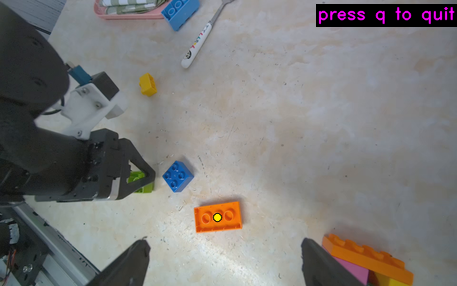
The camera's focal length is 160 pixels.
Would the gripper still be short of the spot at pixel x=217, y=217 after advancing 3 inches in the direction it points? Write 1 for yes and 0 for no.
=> 1
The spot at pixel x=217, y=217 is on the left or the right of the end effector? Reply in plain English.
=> Left.
